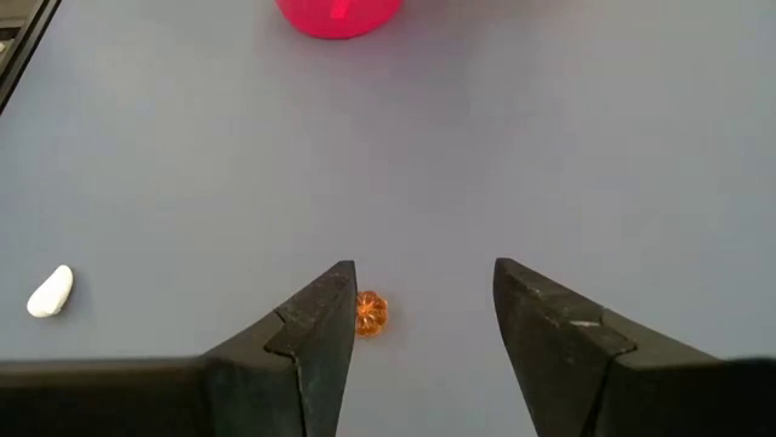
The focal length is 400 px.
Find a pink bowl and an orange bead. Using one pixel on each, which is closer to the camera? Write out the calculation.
Pink bowl: pixel (330, 18), depth ≈ 27.7 cm
Orange bead: pixel (370, 304), depth ≈ 20.1 cm
Depths: 20.1 < 27.7
Closer: orange bead
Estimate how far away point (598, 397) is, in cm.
6.1
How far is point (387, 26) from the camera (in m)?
0.301
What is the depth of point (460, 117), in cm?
25.8
